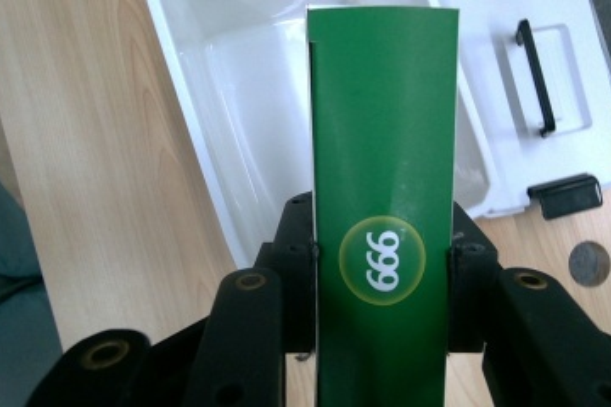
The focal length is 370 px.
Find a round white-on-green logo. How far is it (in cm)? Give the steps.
Location: (382, 245)
Edge pixels: (382, 216), (382, 304)
Size in the image = 304 - 216 = 88 px
Physical size: about 1.9 cm
Depth = focal length * physical size / size in the image = 370 * 1.9 / 88 = 8.0 cm
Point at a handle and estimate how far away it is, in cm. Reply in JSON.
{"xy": [525, 39], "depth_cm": 32.5}
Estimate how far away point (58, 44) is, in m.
0.335
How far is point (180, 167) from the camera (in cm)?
34.2
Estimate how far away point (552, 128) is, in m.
0.322
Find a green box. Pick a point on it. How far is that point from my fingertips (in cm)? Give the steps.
Where the fingertips would meet: at (367, 224), depth: about 11.2 cm
Green box: at (382, 48), depth: about 7.3 cm
Forward = object depth - fingertip depth = 7.3 - 11.2 = -3.9 cm
Right of the fingertips: about 0.0 cm
Down from the fingertips: about -3.7 cm
Total distance = sqrt(forward^2 + right^2 + down^2) = sqrt((-3.9)^2 + 0.0^2 + (-3.7)^2) = 5.4 cm
